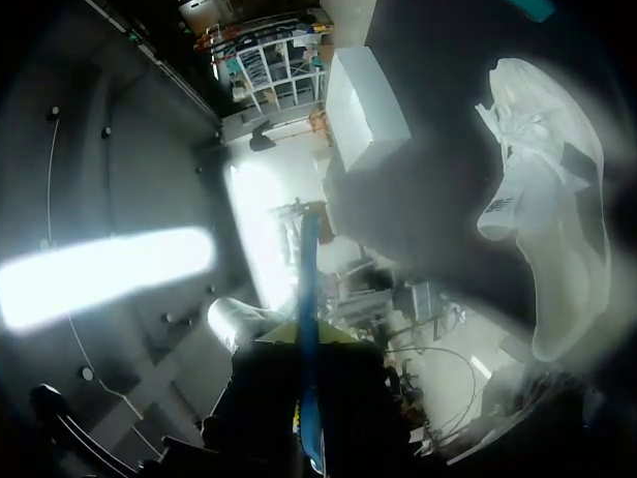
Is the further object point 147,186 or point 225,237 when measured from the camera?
point 225,237

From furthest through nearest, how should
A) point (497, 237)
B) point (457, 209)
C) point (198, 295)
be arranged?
1. point (198, 295)
2. point (457, 209)
3. point (497, 237)

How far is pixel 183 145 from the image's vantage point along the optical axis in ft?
10.57

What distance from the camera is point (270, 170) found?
454.4cm

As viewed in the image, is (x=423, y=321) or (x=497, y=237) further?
(x=423, y=321)

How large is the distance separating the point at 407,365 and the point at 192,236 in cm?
448.9

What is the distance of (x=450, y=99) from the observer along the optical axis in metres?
0.26

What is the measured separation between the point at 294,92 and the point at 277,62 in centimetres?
94.9

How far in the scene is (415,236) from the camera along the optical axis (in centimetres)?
59.4

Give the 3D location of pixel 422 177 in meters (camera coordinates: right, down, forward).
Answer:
(0.243, -0.143, 0.455)

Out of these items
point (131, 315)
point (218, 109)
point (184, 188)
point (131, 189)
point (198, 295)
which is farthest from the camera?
point (218, 109)

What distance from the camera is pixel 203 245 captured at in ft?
11.51

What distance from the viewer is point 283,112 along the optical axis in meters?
4.46

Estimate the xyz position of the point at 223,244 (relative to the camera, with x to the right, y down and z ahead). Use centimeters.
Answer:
(-208.3, 12.3, 450.3)

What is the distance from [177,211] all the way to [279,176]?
2.29 m

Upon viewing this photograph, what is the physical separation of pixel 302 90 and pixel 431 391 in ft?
21.23

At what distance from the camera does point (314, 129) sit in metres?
4.51

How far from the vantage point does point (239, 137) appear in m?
4.49

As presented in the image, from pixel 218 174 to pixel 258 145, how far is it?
3.652 ft

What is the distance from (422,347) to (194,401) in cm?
327.0

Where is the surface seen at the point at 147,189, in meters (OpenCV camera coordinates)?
(-2.371, -0.695, 2.296)

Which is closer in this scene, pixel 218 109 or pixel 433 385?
pixel 433 385

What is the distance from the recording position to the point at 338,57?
1.323 ft
